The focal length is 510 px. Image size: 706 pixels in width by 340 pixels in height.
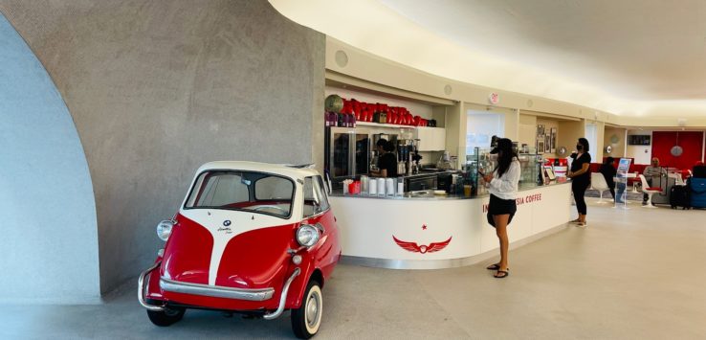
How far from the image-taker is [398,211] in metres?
5.79

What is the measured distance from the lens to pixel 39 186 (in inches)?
169

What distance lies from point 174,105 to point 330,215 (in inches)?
75.0

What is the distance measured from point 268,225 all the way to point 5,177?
2430 millimetres

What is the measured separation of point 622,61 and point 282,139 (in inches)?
322

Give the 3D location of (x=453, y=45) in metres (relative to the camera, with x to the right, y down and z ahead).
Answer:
(1.94, -2.39, 9.74)

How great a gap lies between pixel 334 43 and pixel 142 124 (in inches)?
117

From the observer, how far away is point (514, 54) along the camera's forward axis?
10.2m

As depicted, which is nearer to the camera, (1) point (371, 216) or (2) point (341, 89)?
(1) point (371, 216)

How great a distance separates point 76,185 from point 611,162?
12580 mm

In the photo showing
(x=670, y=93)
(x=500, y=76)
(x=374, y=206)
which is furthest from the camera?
(x=670, y=93)

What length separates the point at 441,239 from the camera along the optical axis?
5844mm

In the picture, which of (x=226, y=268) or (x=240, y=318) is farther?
(x=240, y=318)

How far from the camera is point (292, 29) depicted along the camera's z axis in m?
5.90

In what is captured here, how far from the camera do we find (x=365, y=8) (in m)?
7.20

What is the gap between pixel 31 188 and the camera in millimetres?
4301

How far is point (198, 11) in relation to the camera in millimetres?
4680

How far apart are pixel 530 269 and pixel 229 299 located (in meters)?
3.88

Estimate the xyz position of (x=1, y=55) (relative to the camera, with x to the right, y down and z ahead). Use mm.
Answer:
(-2348, -767, 3389)

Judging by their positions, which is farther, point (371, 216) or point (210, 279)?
point (371, 216)

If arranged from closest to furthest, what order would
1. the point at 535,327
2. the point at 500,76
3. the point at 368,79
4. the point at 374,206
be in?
1. the point at 535,327
2. the point at 374,206
3. the point at 368,79
4. the point at 500,76

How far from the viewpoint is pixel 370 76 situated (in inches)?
303

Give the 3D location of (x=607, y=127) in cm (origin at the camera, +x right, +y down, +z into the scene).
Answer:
(1200, -198, 2388)
